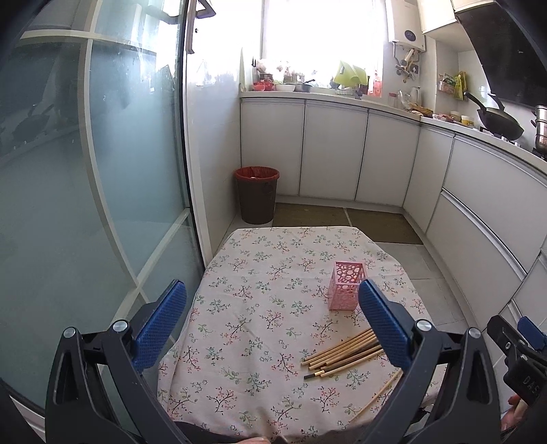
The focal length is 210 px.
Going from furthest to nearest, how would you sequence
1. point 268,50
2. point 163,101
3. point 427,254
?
point 268,50 > point 427,254 > point 163,101

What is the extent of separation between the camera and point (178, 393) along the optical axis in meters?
0.262

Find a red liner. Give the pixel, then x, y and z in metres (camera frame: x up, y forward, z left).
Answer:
(263,171), at (0.329, 1.289, 0.064)

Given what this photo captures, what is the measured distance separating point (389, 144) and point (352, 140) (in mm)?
260

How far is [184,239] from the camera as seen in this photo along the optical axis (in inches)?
18.76

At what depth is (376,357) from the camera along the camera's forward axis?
1.125 feet

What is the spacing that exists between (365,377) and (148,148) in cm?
59.0

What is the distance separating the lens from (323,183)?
1356mm

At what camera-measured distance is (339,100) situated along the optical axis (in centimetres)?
104.9

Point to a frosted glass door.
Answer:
[85,170]

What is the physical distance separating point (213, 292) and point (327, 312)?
0.285 metres

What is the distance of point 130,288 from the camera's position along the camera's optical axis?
25.7 centimetres

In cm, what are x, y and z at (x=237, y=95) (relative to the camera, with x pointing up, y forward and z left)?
(74.7, 104.4, 21.2)

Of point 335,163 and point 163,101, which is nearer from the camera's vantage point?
point 163,101

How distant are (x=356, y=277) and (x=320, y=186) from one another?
993 mm

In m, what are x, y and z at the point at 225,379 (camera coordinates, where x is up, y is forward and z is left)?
(-0.293, 0.310, 0.091)

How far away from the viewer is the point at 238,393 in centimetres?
28.8

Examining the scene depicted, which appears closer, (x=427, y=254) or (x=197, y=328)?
(x=197, y=328)

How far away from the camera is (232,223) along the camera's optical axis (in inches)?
49.32
